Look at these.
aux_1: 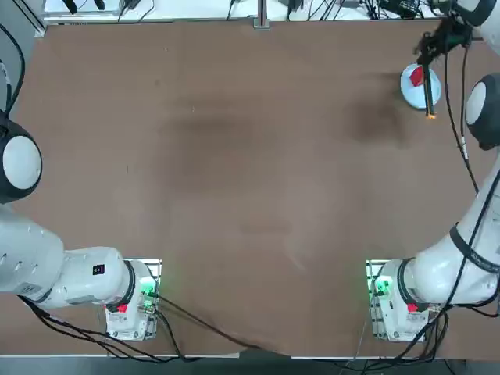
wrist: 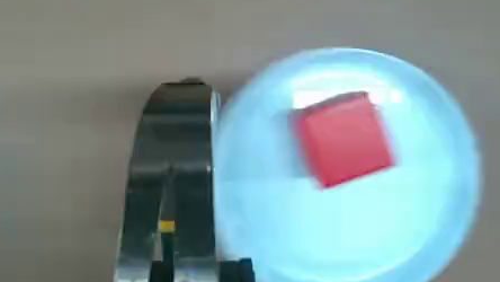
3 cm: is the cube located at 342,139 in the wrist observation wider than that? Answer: Yes.
